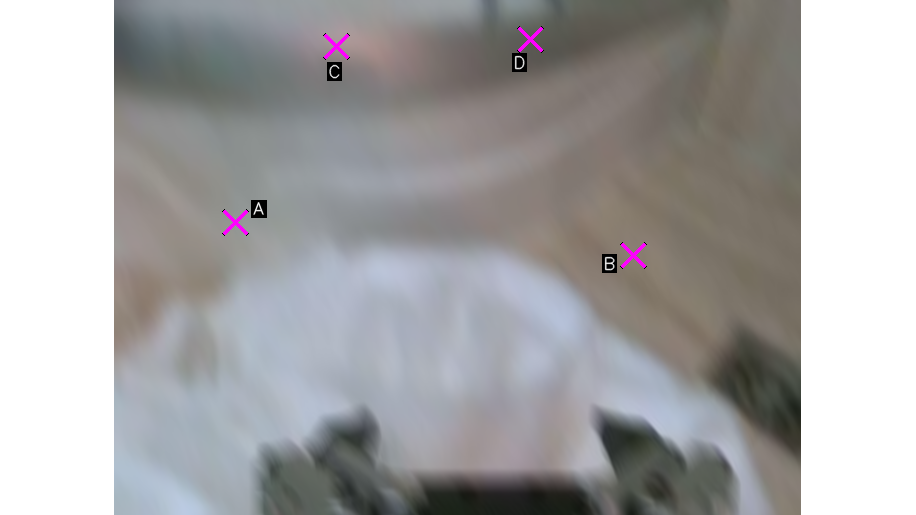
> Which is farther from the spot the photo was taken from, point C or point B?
point B
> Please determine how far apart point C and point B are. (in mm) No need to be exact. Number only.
389
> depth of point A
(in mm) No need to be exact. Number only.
505
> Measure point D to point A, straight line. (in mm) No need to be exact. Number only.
353
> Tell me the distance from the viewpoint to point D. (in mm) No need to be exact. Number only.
511
